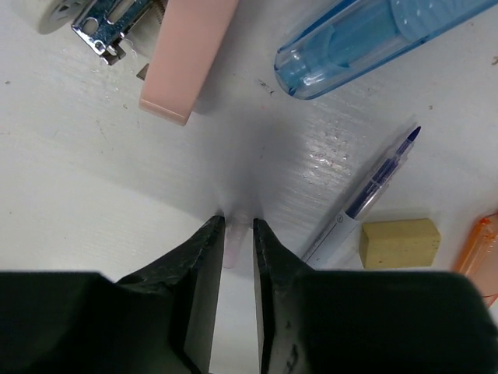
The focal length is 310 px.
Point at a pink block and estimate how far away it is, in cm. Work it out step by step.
Position in the image: (187, 54)
Edges: (157, 40), (212, 63)
Apparent size = √((212 - 157)² + (63 - 40)²) = 60 px
Real size ≈ 1.5 cm
Depth = focal length × real size / apparent size = 310 × 1.5 / 60 = 7.8 cm
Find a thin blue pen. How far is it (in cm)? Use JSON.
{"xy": [373, 183], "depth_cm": 13.2}
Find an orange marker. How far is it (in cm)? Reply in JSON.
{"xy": [482, 249], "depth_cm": 14.4}
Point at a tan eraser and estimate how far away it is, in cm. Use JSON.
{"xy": [398, 244], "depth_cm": 13.9}
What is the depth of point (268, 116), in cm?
11.6
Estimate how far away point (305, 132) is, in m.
0.119
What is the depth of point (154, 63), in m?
0.084
